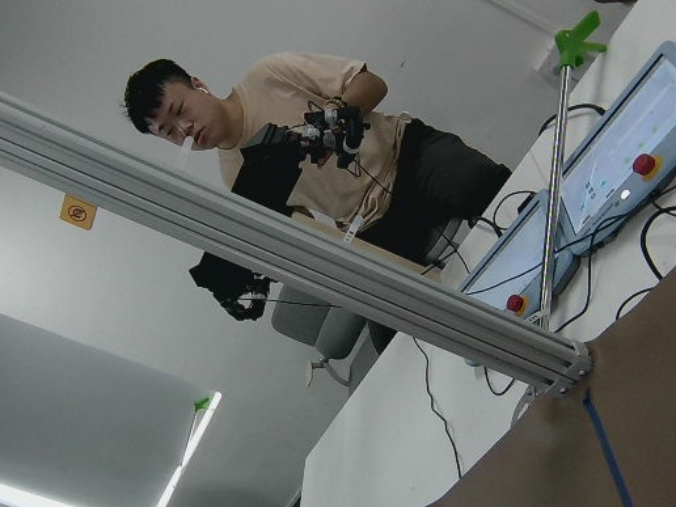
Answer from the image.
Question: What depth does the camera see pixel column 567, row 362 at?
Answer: 0.68 m

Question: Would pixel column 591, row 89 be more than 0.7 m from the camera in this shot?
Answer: yes

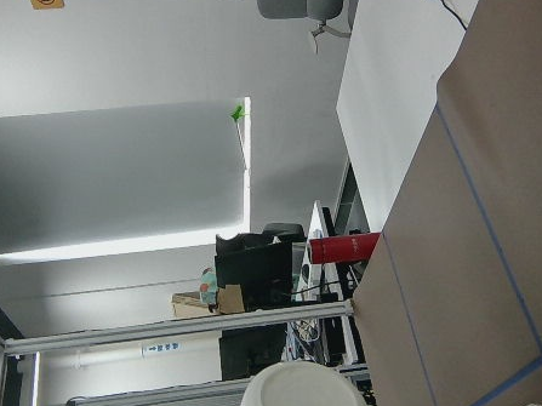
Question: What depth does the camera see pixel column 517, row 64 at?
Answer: 0.64 m

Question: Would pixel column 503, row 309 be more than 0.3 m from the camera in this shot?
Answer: yes

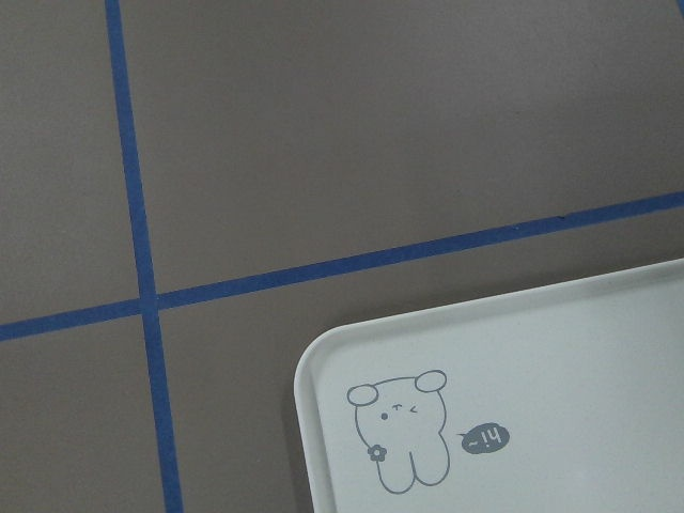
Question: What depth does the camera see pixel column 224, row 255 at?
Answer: 0.31 m

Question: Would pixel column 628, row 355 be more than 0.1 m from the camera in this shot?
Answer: yes

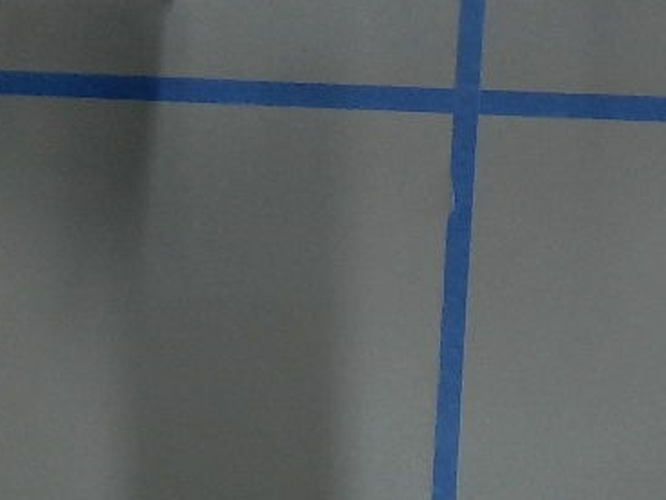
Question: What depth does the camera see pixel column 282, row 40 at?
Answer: 0.34 m

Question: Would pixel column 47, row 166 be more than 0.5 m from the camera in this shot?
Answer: no

